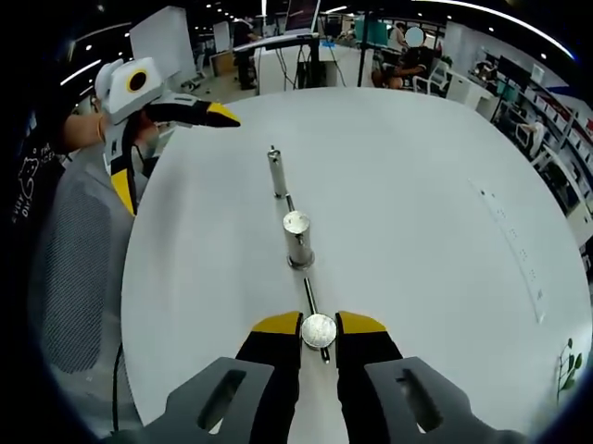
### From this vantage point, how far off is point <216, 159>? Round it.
Its depth is about 29 centimetres.

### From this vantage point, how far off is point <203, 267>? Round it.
Its depth is about 19 centimetres.

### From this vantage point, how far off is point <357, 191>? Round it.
Its depth is about 24 centimetres.

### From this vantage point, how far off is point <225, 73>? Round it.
Its depth is about 331 centimetres.

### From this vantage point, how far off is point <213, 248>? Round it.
Its depth is about 20 centimetres.

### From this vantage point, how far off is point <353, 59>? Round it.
Its depth is about 137 centimetres.

